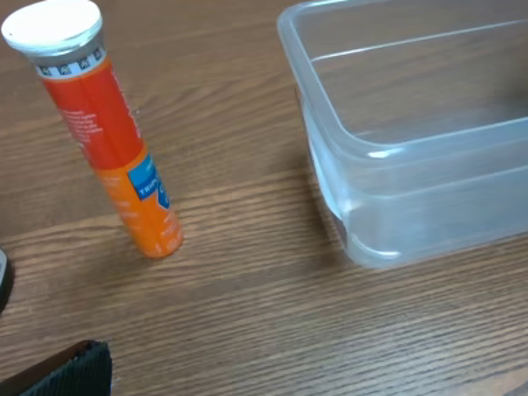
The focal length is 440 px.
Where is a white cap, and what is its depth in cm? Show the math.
Location: (53, 25)
Edges: (5, 39), (100, 15)
Size in the image = sqrt((100 - 5)**2 + (39 - 15)**2) = 98 px
True size ~ 3.3 cm
Distance = focal length * true size / size in the image = 440 * 3.3 / 98 = 14.8 cm
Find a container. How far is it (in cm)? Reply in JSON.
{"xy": [465, 159], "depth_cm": 18.9}
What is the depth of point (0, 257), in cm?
24.2
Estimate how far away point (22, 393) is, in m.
0.068
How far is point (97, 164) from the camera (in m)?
0.201
